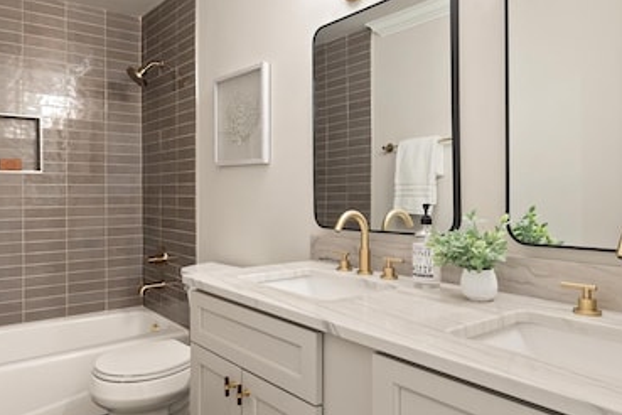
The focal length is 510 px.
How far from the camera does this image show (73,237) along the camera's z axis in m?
3.18

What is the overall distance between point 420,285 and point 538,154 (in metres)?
0.49

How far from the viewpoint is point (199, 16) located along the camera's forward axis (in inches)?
109

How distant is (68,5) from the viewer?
3.10 m

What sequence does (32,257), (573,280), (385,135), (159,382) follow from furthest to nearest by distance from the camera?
1. (32,257)
2. (159,382)
3. (385,135)
4. (573,280)

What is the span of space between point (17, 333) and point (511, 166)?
2845mm

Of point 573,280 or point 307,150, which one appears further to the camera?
point 307,150

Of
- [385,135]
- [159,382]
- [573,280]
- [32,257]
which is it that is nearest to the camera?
[573,280]

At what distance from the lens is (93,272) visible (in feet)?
10.6

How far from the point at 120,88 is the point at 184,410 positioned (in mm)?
2113

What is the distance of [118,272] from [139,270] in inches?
5.4

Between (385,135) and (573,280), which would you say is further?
(385,135)

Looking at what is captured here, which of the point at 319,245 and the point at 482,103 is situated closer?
the point at 482,103

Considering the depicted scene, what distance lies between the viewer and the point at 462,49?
154cm

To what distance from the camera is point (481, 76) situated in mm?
1491

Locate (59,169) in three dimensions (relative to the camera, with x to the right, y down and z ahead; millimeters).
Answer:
(-1598, -242, 3105)

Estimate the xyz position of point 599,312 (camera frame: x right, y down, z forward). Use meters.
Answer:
(0.65, 0.24, 1.20)

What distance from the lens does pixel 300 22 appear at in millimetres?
2088

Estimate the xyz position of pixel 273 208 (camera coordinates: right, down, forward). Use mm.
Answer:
(-172, 2, 2270)

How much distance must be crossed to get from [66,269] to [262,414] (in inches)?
88.7

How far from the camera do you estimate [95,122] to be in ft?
10.6

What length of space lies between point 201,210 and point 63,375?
1.13 m

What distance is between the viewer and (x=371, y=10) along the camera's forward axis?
1.78 meters
